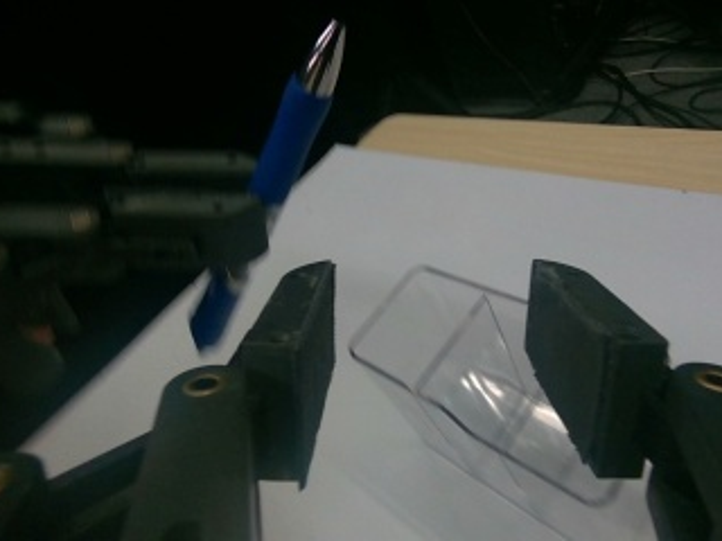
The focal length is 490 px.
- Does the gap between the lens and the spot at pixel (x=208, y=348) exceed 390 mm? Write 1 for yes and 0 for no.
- 0
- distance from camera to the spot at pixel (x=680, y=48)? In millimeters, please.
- Close to 1493 mm.
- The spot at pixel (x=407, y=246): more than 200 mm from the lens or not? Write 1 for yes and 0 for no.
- 1
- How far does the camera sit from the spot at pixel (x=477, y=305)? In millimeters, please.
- I'd say 232 mm.
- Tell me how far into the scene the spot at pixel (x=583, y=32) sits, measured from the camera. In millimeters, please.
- It's roughly 1576 mm from the lens.
